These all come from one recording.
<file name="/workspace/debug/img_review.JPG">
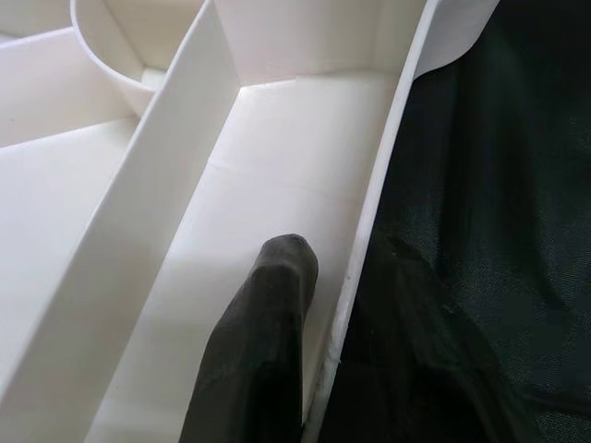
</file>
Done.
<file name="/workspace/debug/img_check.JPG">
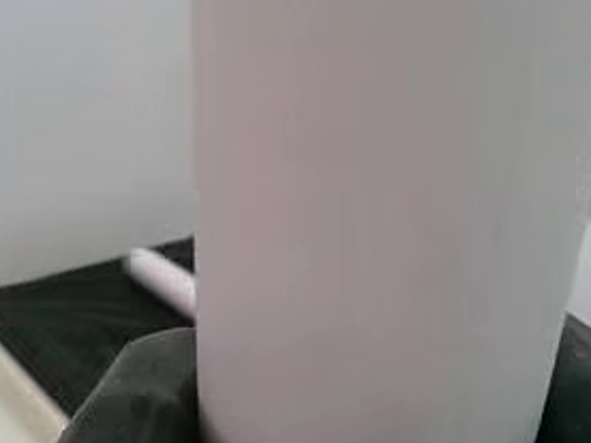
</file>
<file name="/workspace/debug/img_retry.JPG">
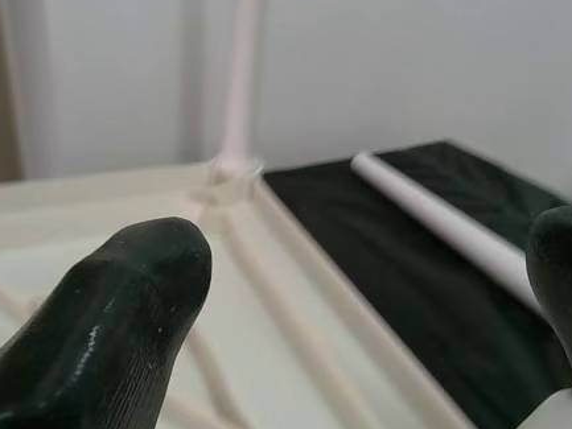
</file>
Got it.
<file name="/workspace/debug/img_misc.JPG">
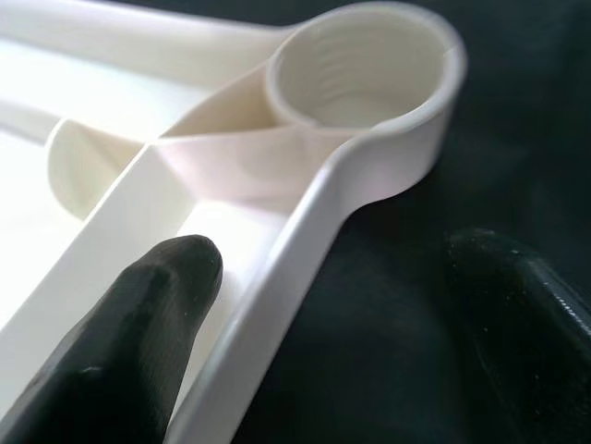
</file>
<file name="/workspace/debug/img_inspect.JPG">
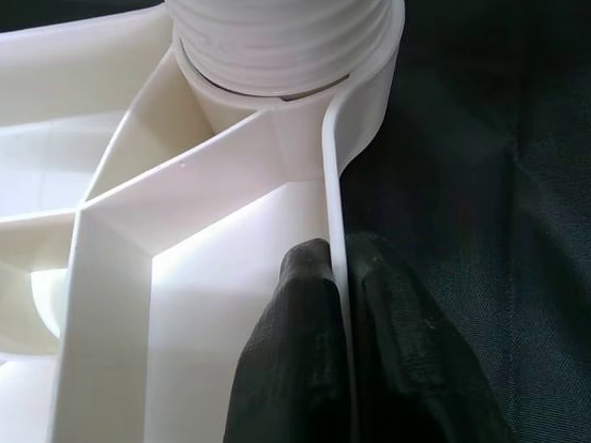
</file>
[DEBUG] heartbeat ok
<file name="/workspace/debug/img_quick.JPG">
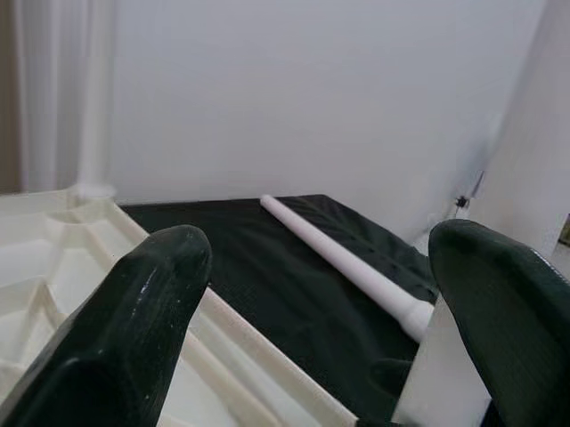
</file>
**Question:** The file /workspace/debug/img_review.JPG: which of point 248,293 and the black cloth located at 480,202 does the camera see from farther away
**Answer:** black cloth located at 480,202

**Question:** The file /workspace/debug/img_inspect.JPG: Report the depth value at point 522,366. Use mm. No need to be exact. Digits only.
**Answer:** 112

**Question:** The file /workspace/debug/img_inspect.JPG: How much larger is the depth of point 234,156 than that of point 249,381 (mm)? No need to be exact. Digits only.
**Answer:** 64

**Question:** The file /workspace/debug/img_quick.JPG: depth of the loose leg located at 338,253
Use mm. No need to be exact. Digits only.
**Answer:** 530

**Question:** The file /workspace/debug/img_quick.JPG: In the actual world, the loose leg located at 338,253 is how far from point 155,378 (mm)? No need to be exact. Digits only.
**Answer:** 477

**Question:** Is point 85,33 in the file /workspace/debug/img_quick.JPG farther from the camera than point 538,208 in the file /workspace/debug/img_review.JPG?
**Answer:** yes

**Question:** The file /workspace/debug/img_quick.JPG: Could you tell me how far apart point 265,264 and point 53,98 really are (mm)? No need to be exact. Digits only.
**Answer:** 367

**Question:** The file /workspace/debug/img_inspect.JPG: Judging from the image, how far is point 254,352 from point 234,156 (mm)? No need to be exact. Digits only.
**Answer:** 73

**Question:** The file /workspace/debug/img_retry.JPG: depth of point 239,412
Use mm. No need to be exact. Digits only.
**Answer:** 327

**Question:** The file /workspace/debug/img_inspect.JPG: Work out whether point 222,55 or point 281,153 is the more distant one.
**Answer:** point 281,153

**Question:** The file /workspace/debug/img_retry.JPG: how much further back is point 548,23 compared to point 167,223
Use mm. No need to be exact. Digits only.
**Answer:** 683

